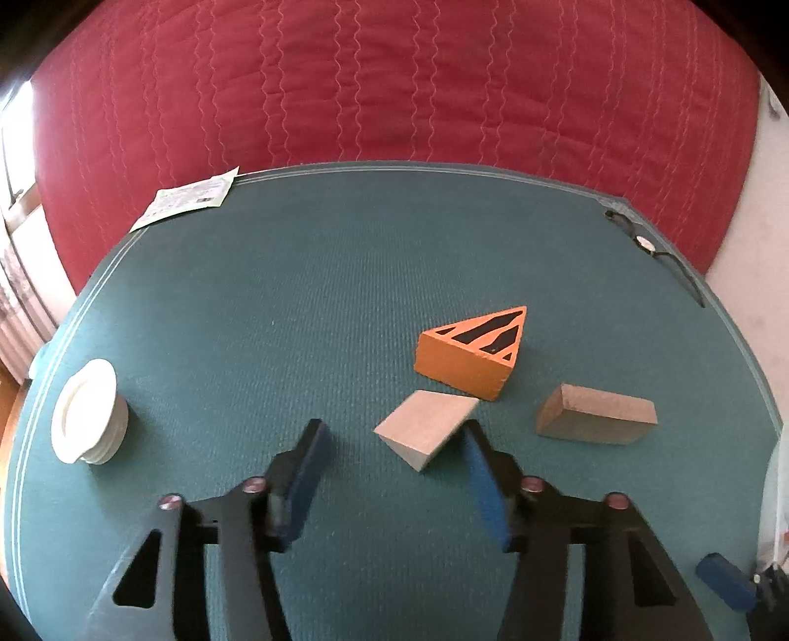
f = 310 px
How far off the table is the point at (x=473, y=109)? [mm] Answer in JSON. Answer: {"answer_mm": 84}
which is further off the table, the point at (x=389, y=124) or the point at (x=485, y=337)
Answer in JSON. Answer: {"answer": "point at (x=389, y=124)"}
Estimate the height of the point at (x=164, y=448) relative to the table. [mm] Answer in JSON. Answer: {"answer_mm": 0}
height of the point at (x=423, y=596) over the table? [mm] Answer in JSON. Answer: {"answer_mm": 0}
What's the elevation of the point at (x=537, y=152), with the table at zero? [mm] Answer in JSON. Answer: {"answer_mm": 37}
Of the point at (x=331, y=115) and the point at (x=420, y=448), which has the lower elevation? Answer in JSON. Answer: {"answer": "point at (x=420, y=448)"}
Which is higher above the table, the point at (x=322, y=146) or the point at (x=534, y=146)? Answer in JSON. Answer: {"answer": "point at (x=534, y=146)"}
